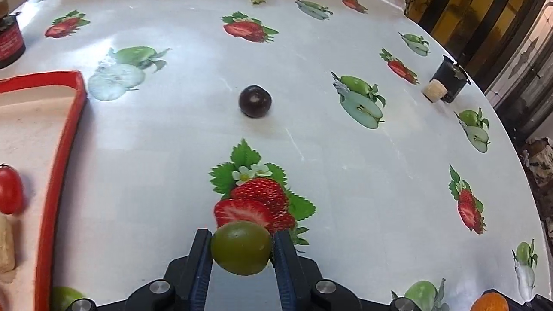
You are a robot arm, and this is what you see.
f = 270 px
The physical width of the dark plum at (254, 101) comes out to 1.1in.
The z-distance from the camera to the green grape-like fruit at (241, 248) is 4.3in.
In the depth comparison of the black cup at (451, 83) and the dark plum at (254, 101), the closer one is the dark plum.
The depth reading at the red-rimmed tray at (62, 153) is 6.1in.
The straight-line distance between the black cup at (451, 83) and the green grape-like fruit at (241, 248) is 17.9in.
